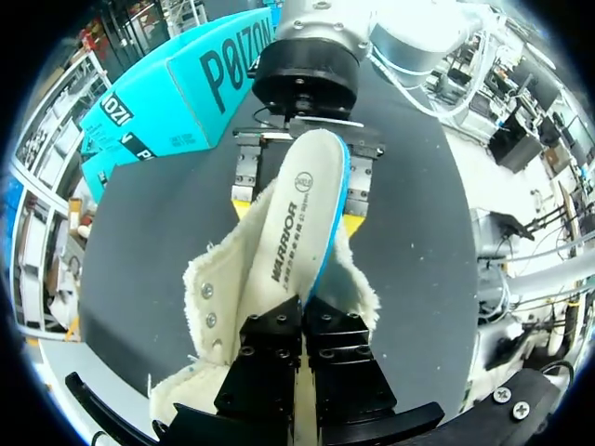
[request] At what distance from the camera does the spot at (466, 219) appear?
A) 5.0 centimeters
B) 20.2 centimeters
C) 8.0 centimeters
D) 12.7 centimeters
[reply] B) 20.2 centimeters
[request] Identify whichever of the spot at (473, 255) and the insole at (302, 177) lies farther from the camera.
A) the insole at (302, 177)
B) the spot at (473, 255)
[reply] B) the spot at (473, 255)
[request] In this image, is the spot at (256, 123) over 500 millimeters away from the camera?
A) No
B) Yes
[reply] A) No
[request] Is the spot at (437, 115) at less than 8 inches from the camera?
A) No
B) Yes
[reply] A) No
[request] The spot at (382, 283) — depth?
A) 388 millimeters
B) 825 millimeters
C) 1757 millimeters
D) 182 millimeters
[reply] D) 182 millimeters
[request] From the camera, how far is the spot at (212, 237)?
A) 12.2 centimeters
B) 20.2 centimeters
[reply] B) 20.2 centimeters
